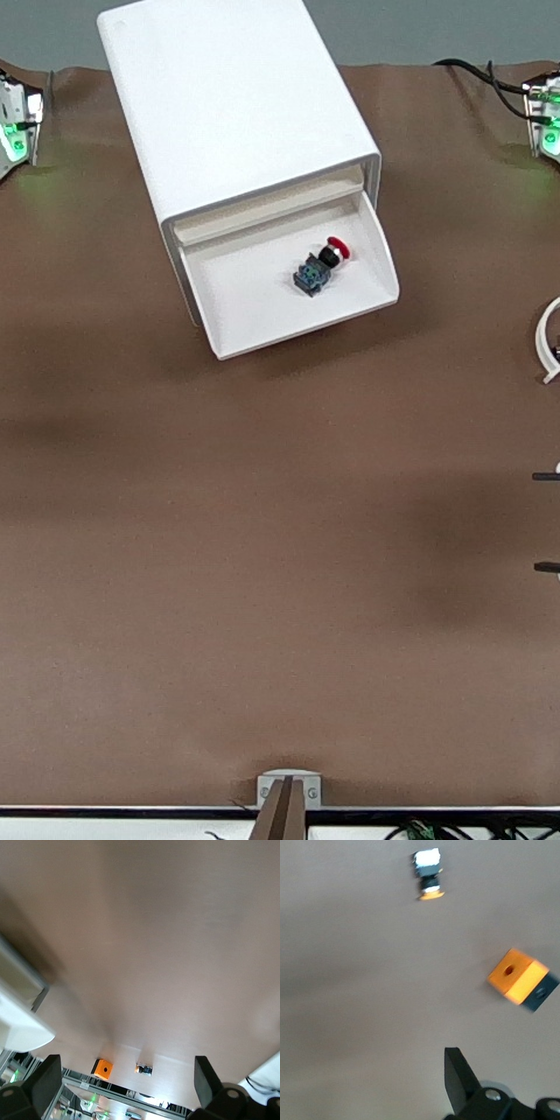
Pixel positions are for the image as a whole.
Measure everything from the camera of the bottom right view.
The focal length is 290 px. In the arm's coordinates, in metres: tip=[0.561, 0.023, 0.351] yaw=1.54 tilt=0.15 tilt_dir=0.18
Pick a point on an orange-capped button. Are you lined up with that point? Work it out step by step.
Orange-capped button: at (428, 876)
Spot straight below the gripper: (363, 930)
Error right in the picture ≈ 0.106 m
Error up in the picture ≈ 0.091 m
Picture right, in the arm's axes = (cos(yaw), sin(yaw)) = (cos(1.54), sin(1.54)) = (0.031, 1.000)
Picture up, in the arm's axes = (-sin(yaw), cos(yaw)) = (-1.000, 0.031)
Move = error right * picture right + error up * picture up = 0.106 * (0.031, 1.000) + 0.091 * (-1.000, 0.031) = (-0.088, 0.109) m
New position = tip + move = (0.561, 0.023) + (-0.088, 0.109) = (0.473, 0.132) m
Distance to move = sqrt((-0.088)^2 + 0.109^2) = 0.140 m
Lined up (within 0.02 m)? 0.140 >= 0.02, so no
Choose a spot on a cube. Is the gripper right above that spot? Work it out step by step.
Cube: at (518, 978)
Spot straight below the gripper: (363, 930)
Error right in the picture ≈ 0.251 m
Error up in the picture ≈ -0.070 m
Picture right, in the arm's axes = (cos(yaw), sin(yaw)) = (cos(1.54), sin(1.54)) = (0.031, 1.000)
Picture up, in the arm's axes = (-sin(yaw), cos(yaw)) = (-1.000, 0.031)
Move = error right * picture right + error up * picture up = 0.251 * (0.031, 1.000) + (-0.070) * (-1.000, 0.031) = (0.078, 0.249) m
New position = tip + move = (0.561, 0.023) + (0.078, 0.249) = (0.639, 0.272) m
Distance to move = sqrt(0.078^2 + 0.249^2) = 0.261 m
Lined up (within 0.02 m)? 0.261 >= 0.02, so no
